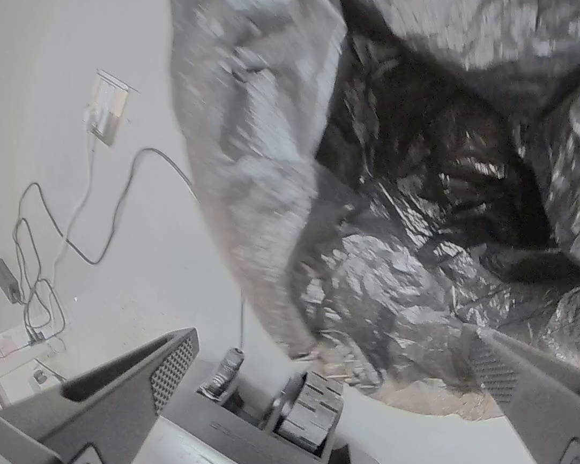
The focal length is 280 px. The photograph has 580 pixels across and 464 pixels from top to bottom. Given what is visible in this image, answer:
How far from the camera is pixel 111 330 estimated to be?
598 millimetres

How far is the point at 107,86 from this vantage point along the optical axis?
1.417 feet

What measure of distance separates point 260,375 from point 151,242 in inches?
11.55

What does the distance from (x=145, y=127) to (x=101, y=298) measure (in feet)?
1.346

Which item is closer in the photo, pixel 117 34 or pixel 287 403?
pixel 287 403

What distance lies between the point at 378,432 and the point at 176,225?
481 millimetres

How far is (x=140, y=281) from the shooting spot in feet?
1.658

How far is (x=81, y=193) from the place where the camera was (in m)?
0.522

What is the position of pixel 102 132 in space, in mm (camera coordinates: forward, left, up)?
(459, 366, 178)

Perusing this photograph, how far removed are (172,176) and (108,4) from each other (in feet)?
1.347

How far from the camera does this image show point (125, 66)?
16.02 inches

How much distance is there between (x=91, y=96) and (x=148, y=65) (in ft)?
0.572

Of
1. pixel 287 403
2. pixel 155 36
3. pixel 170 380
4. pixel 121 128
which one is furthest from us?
pixel 121 128

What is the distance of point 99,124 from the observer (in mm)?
457

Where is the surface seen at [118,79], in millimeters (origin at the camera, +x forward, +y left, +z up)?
(419, 323, 265)

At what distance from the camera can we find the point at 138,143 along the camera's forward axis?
16.87 inches

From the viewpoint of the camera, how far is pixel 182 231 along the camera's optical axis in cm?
43.3

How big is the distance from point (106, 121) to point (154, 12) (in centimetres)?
21.7

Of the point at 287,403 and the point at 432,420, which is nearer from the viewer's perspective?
the point at 287,403

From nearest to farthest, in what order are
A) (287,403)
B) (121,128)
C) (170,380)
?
(170,380) < (287,403) < (121,128)

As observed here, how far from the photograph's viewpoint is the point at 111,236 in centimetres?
50.9

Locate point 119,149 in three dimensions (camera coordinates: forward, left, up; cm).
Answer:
(44.8, 31.1, 13.9)
